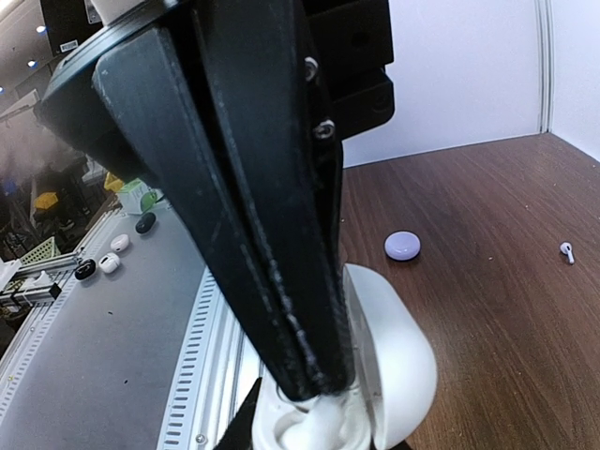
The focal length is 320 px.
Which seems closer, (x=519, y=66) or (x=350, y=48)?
(x=350, y=48)

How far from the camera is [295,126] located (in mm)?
46

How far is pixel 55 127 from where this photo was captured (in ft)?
0.206

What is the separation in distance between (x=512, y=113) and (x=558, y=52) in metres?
0.218

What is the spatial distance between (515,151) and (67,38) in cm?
110.8

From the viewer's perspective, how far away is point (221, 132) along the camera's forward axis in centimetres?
4.9

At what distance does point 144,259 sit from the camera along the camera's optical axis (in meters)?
0.565

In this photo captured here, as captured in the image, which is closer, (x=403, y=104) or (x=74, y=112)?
(x=74, y=112)

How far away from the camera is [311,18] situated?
7.2 cm

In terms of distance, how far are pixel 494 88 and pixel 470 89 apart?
74 millimetres

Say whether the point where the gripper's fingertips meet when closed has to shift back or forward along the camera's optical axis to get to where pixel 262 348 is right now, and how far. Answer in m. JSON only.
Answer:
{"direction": "back", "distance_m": 0.047}

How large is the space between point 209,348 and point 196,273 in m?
0.163

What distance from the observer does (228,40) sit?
48 millimetres

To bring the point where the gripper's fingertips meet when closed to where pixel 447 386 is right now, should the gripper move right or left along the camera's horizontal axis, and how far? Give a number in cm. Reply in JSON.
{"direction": "right", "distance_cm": 13.6}

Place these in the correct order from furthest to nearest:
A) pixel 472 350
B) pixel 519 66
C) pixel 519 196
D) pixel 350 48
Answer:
pixel 519 66, pixel 519 196, pixel 472 350, pixel 350 48

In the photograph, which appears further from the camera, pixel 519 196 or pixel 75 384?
pixel 519 196

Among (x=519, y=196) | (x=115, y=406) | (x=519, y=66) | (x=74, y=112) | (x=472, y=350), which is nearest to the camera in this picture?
(x=74, y=112)

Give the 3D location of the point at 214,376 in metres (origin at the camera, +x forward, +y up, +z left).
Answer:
(0.325, -0.175, 0.103)

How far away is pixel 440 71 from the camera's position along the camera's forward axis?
625mm

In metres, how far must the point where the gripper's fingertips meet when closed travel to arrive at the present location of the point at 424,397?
0.044

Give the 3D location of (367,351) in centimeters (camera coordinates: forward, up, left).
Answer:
(6.7, -2.9, -1.4)

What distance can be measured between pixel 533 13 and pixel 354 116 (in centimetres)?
85.1

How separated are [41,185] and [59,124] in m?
3.422

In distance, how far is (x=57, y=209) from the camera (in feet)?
7.545

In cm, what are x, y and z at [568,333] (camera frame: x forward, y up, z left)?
(24.9, -12.0, -28.8)

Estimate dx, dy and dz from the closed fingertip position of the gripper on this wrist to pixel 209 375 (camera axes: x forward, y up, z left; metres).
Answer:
(0.234, -0.121, 0.111)

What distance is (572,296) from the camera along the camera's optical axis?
0.281m
